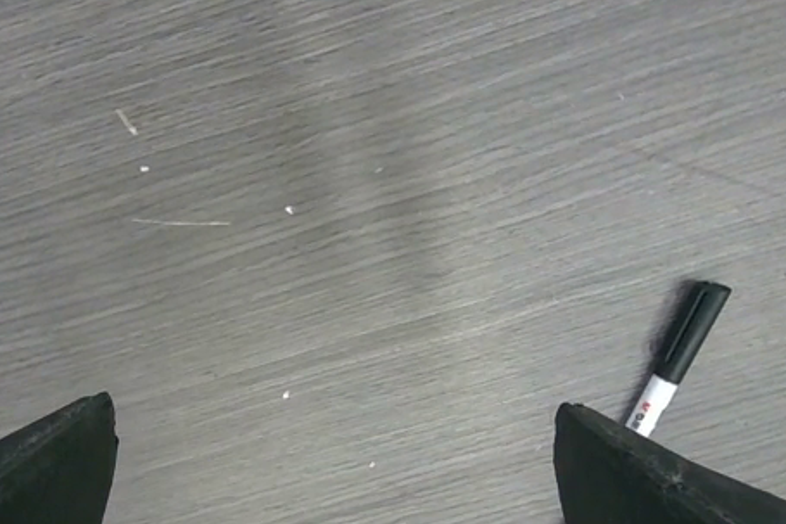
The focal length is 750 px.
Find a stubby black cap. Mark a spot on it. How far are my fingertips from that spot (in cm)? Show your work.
Where the fingertips would meet: pixel (332, 417), depth ≈ 14.9 cm
Stubby black cap: pixel (709, 296), depth ≈ 28.0 cm
Forward = object depth - fingertip depth = 28.0 - 14.9 = 13.1 cm
Right of the fingertips ≈ 14.0 cm
Down from the fingertips ≈ -3.0 cm
Distance = √(forward² + right² + down²) = √(13.1² + 14.0² + (-3.0)²) = 19.4 cm
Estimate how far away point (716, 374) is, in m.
0.297
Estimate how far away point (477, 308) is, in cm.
29.1
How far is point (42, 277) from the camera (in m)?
0.288
